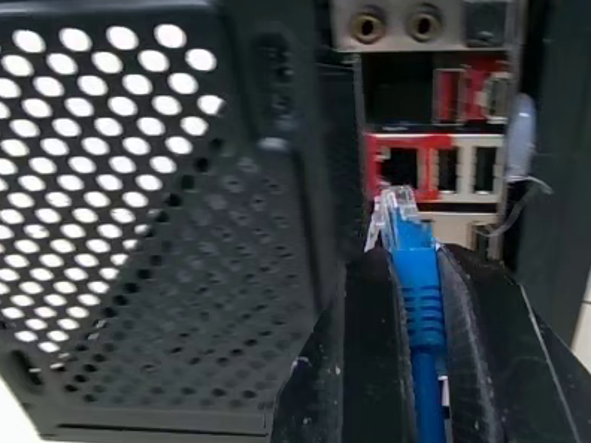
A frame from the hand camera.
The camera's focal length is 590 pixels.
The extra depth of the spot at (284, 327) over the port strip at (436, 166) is four centimetres.
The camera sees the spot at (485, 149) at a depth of thirteen centimetres.
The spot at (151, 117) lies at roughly thirteen centimetres from the camera.
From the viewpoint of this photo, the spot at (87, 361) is twenty centimetres away.
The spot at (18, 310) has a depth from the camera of nineteen centimetres.
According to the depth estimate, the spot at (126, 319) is eighteen centimetres from the camera.
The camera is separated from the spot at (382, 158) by thirteen centimetres.
